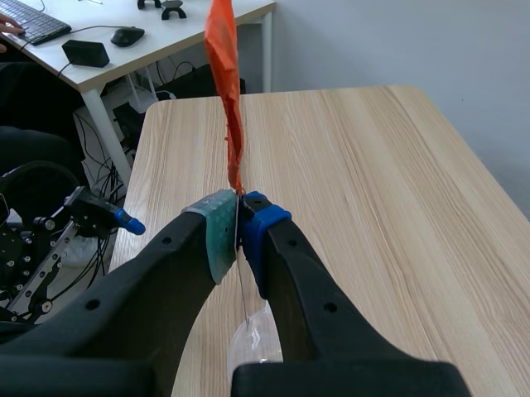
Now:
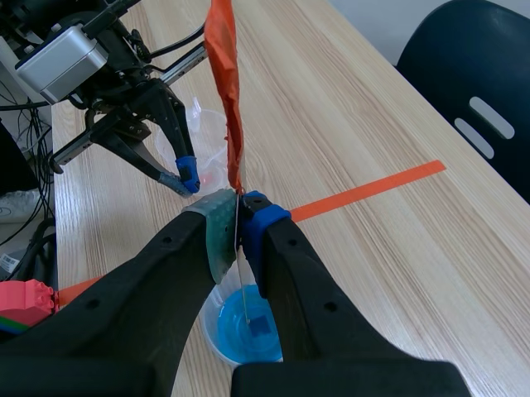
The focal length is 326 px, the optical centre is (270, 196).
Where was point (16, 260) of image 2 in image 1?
hidden
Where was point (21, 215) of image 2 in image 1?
[77, 261]
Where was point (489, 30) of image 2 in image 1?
out of view
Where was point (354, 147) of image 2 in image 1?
[498, 385]
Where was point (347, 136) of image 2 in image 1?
[485, 359]
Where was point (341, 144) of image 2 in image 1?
[476, 373]
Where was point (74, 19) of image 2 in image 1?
hidden
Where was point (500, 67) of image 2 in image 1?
out of view
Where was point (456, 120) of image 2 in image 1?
out of view
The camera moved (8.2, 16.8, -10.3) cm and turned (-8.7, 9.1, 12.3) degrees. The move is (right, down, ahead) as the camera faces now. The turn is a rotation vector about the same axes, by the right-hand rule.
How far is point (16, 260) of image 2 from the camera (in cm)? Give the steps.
Match in image 1: hidden, so can't triangulate
Depth by eye ~ 61.1 cm
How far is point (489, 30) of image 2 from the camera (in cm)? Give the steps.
Match in image 1: out of view, so can't triangulate
Depth by eye ~ 57.5 cm
